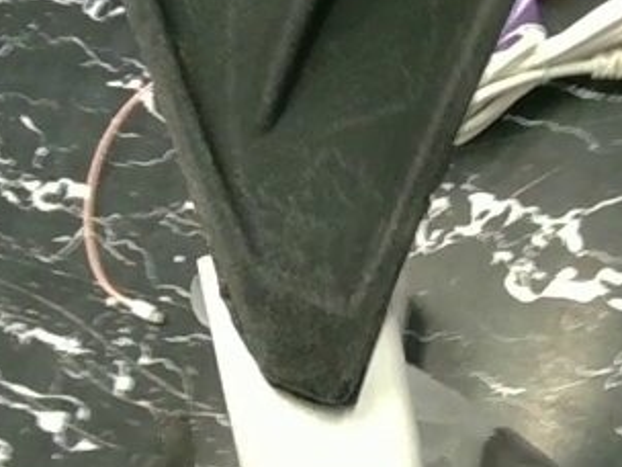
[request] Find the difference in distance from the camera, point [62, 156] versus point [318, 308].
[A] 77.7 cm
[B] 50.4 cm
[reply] B
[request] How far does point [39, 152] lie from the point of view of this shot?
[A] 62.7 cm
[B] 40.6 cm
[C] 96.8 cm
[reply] A
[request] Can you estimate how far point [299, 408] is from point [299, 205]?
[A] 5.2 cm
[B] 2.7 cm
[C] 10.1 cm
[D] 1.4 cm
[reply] B
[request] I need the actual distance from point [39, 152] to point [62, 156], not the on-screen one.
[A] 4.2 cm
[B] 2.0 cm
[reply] B
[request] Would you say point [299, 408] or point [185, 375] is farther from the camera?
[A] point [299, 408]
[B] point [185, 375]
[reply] B
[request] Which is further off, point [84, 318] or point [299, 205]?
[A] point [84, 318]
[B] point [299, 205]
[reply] A
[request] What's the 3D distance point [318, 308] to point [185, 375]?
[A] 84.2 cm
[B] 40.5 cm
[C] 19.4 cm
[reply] B
